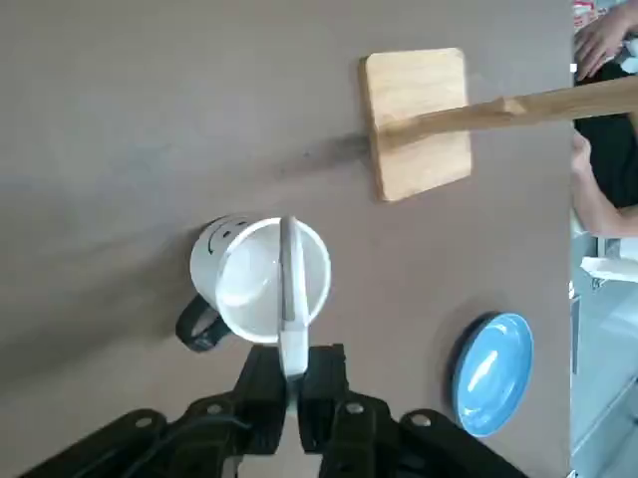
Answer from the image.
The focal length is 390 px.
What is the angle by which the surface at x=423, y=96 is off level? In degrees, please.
1

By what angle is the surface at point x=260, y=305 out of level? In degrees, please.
85

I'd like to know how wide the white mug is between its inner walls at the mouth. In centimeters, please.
8.9

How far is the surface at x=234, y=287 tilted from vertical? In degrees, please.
88

